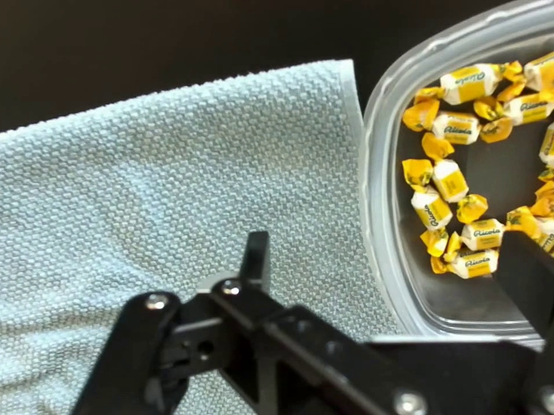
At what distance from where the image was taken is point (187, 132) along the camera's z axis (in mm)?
240

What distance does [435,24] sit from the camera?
0.209m

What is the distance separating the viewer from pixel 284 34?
8.71 inches

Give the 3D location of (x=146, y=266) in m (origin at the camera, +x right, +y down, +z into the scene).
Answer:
(-0.082, 0.037, 0.275)

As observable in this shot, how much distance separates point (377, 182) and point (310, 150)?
4.1cm

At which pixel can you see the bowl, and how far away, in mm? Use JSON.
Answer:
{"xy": [379, 172], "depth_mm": 230}

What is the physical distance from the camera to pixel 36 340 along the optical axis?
0.302 metres

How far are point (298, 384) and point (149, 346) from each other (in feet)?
0.116

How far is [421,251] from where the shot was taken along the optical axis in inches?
9.54

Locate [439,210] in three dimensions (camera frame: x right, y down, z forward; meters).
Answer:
(0.087, 0.002, 0.220)

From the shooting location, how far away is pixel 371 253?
0.807 feet

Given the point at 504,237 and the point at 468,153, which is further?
the point at 468,153

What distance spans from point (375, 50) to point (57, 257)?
0.751 ft

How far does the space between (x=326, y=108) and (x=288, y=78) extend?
26 mm

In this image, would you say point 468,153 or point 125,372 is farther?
point 468,153

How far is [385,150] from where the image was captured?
8.82 inches

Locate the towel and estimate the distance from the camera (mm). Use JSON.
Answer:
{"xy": [179, 190], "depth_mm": 255}

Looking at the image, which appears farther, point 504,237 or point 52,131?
point 52,131

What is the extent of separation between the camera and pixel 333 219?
25.2 centimetres
